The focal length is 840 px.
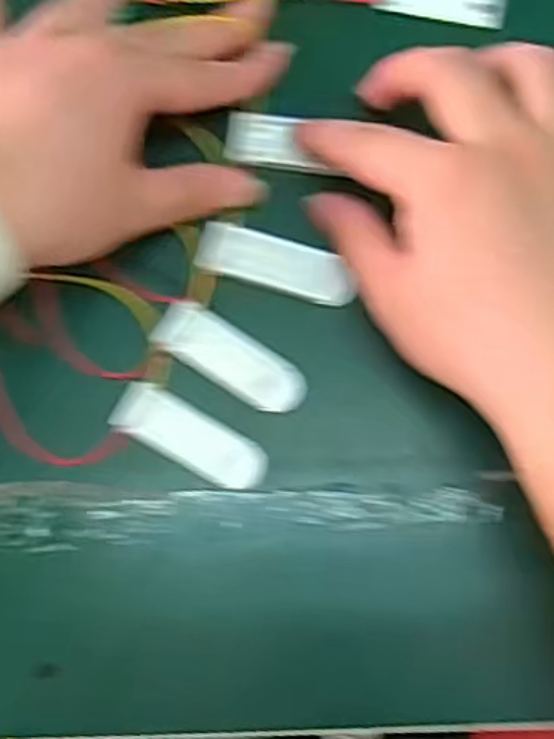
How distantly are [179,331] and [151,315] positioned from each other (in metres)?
0.02

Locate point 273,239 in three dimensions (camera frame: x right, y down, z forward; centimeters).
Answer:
(-0.2, -5.3, 35.2)

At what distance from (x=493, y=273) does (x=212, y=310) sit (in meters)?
0.12

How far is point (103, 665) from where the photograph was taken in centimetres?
32.5

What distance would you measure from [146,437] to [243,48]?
0.17 m

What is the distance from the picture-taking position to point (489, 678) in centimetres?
32.0

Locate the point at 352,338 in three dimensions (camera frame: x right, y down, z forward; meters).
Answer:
(0.031, -0.012, 0.351)

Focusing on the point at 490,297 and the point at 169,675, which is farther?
the point at 169,675

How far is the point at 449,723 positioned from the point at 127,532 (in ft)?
0.49

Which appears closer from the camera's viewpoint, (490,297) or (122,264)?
(490,297)

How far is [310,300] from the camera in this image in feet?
1.14

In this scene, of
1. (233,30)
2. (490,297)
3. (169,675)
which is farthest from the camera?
(233,30)

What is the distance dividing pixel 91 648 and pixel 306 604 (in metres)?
0.09

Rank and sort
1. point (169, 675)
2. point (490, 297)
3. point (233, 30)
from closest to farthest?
1. point (490, 297)
2. point (169, 675)
3. point (233, 30)

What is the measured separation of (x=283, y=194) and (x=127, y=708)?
0.22 metres

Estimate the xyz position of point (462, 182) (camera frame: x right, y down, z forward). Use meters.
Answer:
(0.063, -0.062, 0.293)

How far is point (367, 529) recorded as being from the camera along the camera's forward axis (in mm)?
334

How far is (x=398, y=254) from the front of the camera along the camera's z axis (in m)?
0.30

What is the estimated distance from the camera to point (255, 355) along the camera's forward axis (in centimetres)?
34.0

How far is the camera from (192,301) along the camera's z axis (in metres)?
0.35

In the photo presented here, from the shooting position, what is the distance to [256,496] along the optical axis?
33.4 centimetres

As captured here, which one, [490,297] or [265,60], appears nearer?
[490,297]

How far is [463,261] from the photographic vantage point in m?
0.29
